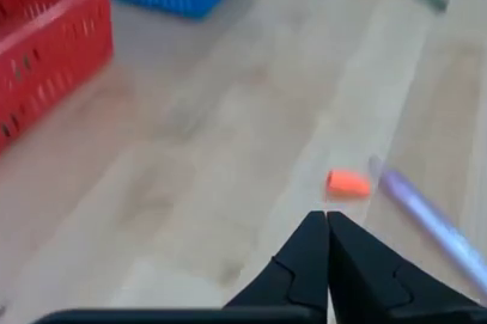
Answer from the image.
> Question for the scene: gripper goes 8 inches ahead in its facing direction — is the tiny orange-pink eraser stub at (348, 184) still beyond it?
No.
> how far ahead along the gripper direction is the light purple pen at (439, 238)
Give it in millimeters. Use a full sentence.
The forward offset of the light purple pen at (439, 238) from the gripper's fingertips along the gripper's axis is 77 millimeters.
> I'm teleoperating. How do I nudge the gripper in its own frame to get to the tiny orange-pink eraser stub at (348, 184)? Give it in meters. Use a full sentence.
In the gripper's frame, the offset from the fingertips to the tiny orange-pink eraser stub at (348, 184) is 0.020 meters to the right, 0.027 meters down and 0.097 meters forward.
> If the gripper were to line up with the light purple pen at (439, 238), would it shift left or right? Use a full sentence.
To grasp the light purple pen at (439, 238), the jaws have to slide right.
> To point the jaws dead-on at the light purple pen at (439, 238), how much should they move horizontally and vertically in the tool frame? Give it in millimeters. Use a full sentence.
In the tool frame, pointing the fingers straight at the light purple pen at (439, 238) calls for a shift of 65 millimeters to the right and 48 millimeters down.
